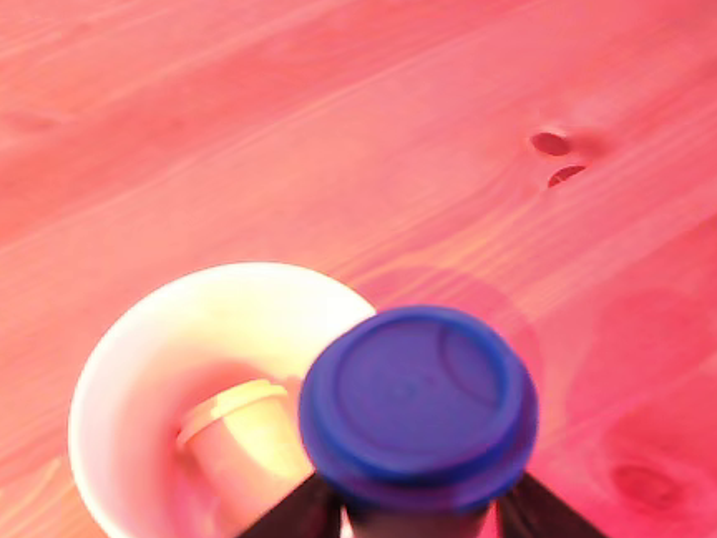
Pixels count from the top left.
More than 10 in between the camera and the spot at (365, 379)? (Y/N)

N

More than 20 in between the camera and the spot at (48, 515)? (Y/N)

N

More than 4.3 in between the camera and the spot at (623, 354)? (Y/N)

Y

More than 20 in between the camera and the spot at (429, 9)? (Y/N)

N

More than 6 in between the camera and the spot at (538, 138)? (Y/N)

Y

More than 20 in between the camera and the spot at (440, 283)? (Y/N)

N

